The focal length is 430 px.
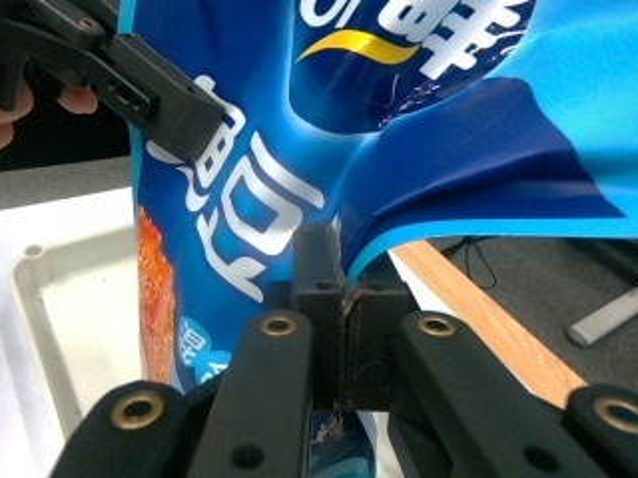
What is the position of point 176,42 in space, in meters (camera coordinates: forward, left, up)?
(0.124, 0.042, 0.058)

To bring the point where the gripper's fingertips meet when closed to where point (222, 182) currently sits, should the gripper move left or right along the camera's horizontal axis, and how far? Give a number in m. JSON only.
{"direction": "left", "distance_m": 0.029}

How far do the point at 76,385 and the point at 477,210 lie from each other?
0.339 meters

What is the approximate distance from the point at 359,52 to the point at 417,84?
0.056ft

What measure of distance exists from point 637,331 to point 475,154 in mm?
1723

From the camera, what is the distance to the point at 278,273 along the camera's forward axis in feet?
0.396

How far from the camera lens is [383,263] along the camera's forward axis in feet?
0.299

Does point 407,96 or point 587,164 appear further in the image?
point 407,96

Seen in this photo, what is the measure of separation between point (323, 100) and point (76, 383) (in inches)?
12.23

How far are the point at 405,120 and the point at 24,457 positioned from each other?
0.328 m

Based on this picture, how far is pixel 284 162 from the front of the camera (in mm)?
110

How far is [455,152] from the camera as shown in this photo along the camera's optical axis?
0.082m

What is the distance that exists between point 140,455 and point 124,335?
0.346 metres

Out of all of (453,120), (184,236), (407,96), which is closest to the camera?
(453,120)

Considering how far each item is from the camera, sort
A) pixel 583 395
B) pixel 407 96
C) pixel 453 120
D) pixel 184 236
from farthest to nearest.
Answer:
pixel 184 236, pixel 407 96, pixel 453 120, pixel 583 395

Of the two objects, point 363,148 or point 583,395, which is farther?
point 363,148

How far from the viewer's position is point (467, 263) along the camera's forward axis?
1.545 m

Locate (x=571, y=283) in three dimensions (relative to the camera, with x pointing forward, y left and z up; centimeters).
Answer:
(158.3, -88.3, -15.8)

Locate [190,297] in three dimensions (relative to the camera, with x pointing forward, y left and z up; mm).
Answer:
(147, 44, -20)

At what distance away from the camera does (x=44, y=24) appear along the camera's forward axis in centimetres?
12.4

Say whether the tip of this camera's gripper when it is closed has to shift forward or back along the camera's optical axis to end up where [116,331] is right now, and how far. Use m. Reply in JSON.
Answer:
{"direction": "forward", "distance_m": 0.244}

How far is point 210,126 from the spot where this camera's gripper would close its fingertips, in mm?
50

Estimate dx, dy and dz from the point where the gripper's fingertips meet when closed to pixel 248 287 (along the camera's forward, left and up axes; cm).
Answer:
(1.6, 2.2, -0.8)

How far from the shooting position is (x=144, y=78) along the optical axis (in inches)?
5.03

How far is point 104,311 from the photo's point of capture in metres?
0.368

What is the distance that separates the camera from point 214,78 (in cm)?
11.6
